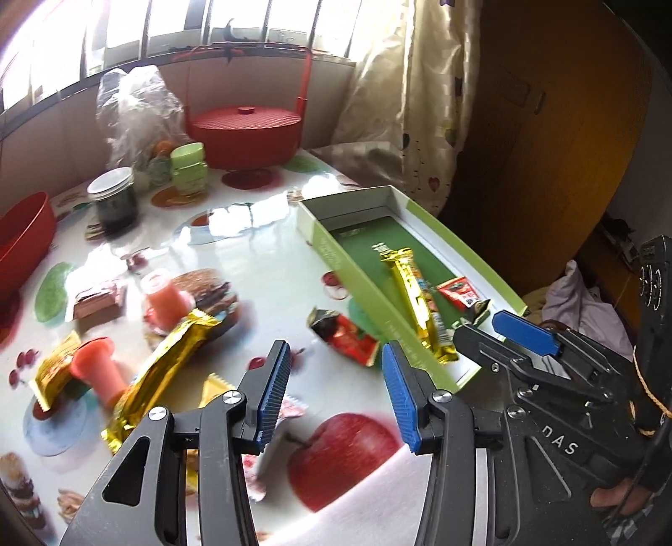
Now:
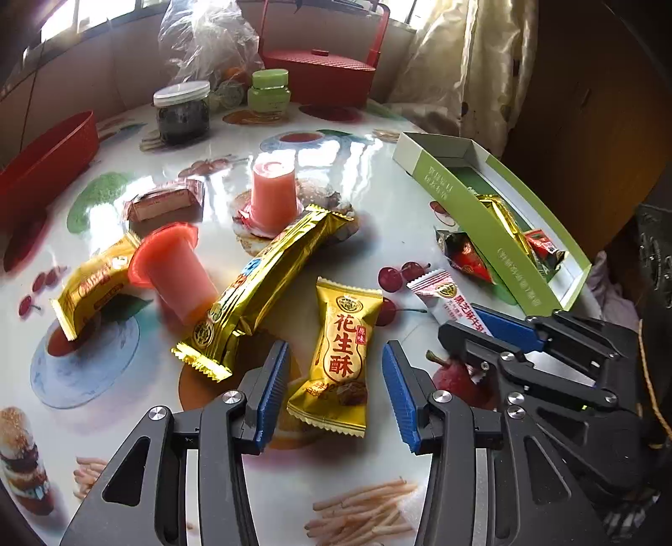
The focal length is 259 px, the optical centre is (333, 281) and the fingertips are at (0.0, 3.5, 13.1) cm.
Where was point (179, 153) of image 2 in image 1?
[113, 243]
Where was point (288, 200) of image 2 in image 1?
[176, 303]
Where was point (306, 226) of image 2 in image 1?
[177, 337]
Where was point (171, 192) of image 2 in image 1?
[99, 295]
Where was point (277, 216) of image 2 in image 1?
[170, 317]
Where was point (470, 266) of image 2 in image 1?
[344, 348]
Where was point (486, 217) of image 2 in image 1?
[370, 291]
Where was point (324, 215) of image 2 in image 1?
[188, 326]
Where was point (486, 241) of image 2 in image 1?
[376, 313]
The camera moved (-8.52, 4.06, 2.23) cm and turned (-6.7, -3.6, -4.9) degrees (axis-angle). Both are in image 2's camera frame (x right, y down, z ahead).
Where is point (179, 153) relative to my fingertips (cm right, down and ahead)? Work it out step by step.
In image 1: (113, 243)
Lens distortion: too large to triangulate
Depth by eye ~ 20.8 cm
Right of the camera ~ -16.0 cm
Down from the camera ~ -13.4 cm
From the fingertips = (right, down, depth) - fingertips = (-16.0, -13.4, 20.8) - (0.0, 3.5, 13.1) = (-16.0, -16.9, 7.7) cm
Would closing now pinch that exact spot? no
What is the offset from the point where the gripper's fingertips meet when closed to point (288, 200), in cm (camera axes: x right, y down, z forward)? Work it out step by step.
In image 1: (176, 303)
Lens distortion: too large to triangulate
Depth by eye ~ 15.8 cm
Right of the camera ~ -2.9 cm
Down from the camera ~ -5.2 cm
From the fingertips = (right, down, depth) - fingertips = (-2.9, -5.2, 15.8) - (0.0, 3.5, 13.1) = (-2.9, -8.7, 2.7) cm
Would closing now pinch that exact spot? no
